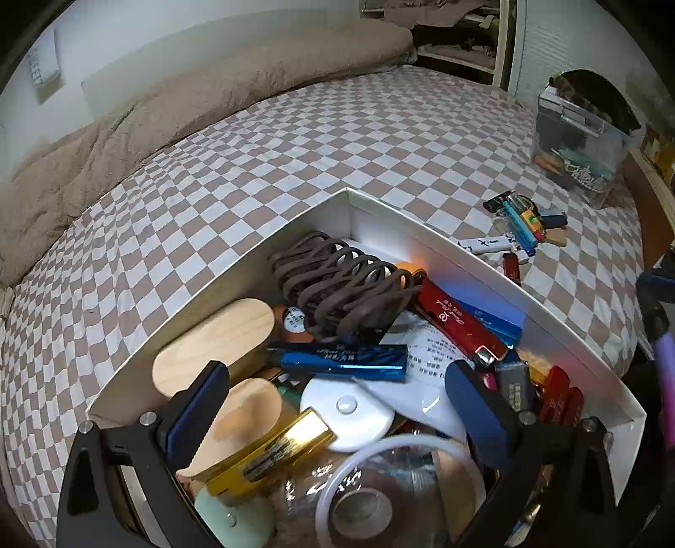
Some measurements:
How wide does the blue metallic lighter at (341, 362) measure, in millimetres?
17 mm
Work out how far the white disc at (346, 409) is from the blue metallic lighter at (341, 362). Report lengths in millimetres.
25 mm
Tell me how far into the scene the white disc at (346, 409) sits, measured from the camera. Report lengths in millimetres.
124 mm
